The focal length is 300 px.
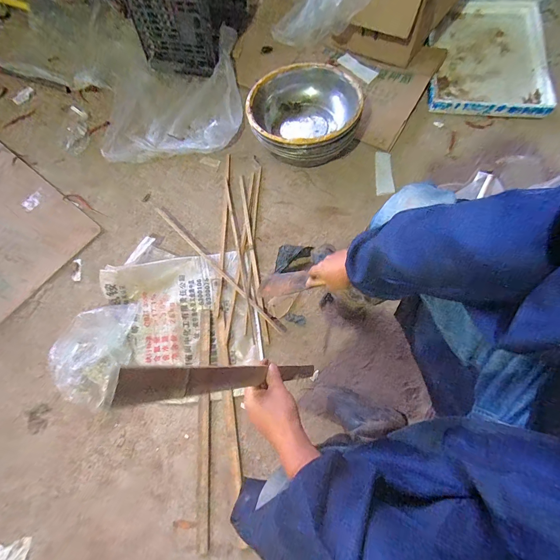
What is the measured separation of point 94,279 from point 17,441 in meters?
0.48

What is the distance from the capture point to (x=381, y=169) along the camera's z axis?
3.563 feet

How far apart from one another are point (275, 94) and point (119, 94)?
657 millimetres

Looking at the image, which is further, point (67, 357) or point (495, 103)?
point (495, 103)

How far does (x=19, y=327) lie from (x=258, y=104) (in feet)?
3.41

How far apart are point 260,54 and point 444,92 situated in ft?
2.55

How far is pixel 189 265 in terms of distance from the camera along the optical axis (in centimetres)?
95.7

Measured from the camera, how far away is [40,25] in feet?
4.16

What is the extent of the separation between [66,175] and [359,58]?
123.9cm

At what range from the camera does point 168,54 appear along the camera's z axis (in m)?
1.17

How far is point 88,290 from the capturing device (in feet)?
3.10

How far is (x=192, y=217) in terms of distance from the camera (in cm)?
102.5

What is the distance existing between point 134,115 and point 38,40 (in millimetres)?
567

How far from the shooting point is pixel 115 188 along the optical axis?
1047 mm

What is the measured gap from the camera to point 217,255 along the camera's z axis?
0.97 m

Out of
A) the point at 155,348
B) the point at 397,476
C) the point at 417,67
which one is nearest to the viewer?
the point at 397,476

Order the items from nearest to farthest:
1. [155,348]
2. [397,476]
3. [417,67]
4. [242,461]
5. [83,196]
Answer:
[397,476] < [242,461] < [155,348] < [83,196] < [417,67]

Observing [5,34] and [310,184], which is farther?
[5,34]

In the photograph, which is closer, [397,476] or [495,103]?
[397,476]

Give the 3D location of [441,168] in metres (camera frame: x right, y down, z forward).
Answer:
(0.603, -0.416, 1.101)

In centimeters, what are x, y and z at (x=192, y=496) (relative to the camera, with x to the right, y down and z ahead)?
(-23.1, 57.1, 78.0)

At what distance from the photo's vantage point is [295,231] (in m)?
1.00

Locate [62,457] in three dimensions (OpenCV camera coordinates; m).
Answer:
(-0.593, 0.483, 0.803)
